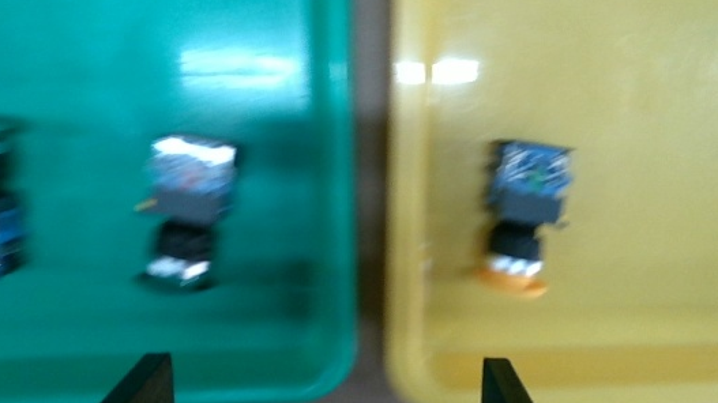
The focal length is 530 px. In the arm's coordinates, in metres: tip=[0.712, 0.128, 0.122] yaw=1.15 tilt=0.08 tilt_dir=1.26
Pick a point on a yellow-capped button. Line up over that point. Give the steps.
Yellow-capped button: pixel (525, 211)
Going straight down, the gripper lands at: (327, 271)
Gap right in the image ≈ 0.100 m
Gap up in the image ≈ 0.032 m
Image right, in the arm's axes = (cos(yaw), sin(yaw)) = (cos(1.15), sin(1.15)) = (0.408, 0.913)
Image up, in the arm's axes = (-sin(yaw), cos(yaw)) = (-0.913, 0.408)
Move = gap right × image right + gap up × image up = 0.100 × (0.408, 0.913) + 0.032 × (-0.913, 0.408) = (0.012, 0.104) m
New position = tip + move = (0.712, 0.128) + (0.012, 0.104) = (0.724, 0.232) m
Distance to move = √(0.012² + 0.104²) = 0.105 m
Lined up before the move (within 0.02 m)? 0.105 ≥ 0.02, so no
